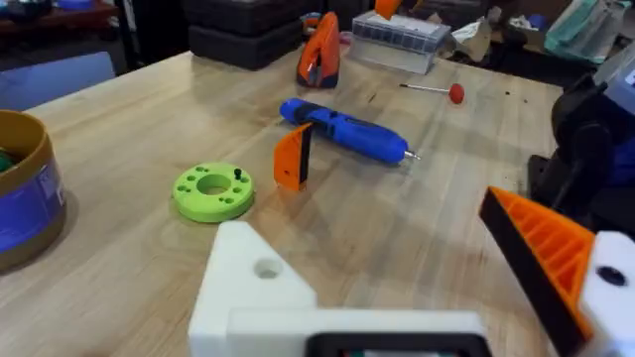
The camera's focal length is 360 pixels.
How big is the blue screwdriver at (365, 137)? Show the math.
Actual span ~ 22.5 cm
Edge pixels: (280, 106), (420, 158)
Apparent span = sqrt((420 - 280)**2 + (158 - 106)**2) = 149 px
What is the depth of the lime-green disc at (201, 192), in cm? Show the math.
Actual span ~ 8.8 cm
Edge pixels: (173, 192), (254, 192)
Apparent span = 254 - 173 = 81 px
Distance from the camera = focal length * actual span / apparent span = 360 * 8.8 / 81 = 39.1 cm
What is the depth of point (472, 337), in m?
0.100
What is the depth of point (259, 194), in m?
0.433
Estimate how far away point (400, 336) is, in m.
0.100
